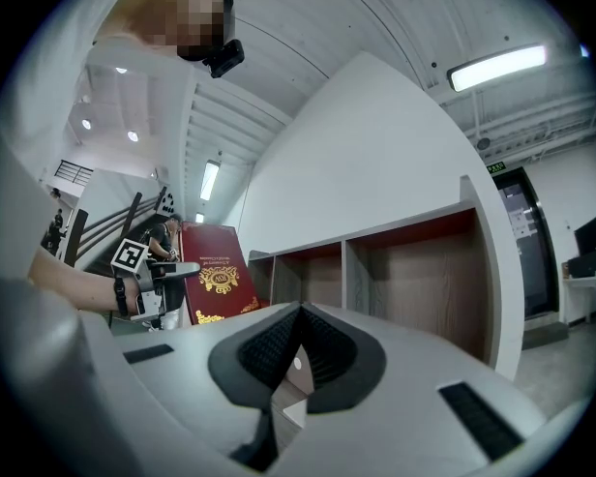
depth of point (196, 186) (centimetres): 292.6
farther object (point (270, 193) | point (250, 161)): point (250, 161)
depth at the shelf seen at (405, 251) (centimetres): 31.1
